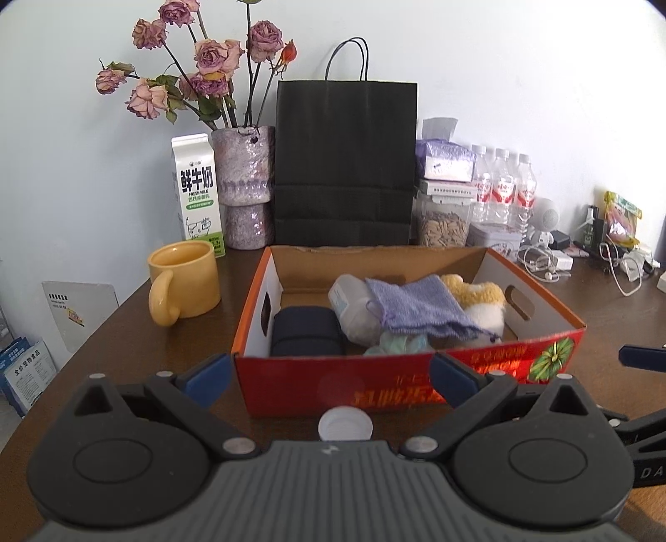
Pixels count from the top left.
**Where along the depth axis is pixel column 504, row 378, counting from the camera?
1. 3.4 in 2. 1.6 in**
1. 3.4 in

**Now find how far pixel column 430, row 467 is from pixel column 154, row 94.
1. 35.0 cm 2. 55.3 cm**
2. 55.3 cm

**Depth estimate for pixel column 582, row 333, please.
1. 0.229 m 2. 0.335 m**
1. 0.229 m

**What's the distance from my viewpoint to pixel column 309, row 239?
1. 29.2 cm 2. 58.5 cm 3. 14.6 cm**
2. 58.5 cm

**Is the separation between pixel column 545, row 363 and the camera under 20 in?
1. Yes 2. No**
1. Yes

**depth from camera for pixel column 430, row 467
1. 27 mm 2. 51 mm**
2. 51 mm

